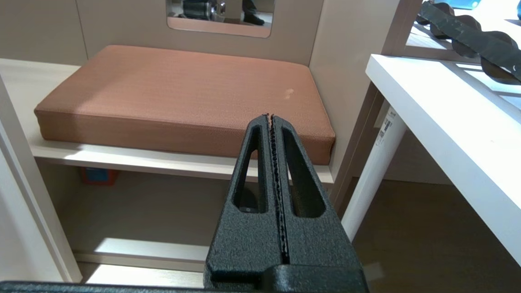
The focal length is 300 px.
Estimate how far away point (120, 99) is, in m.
0.695
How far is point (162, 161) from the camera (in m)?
0.663
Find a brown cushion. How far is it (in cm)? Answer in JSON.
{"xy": [184, 93], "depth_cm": 74.9}
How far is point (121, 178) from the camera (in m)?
1.070
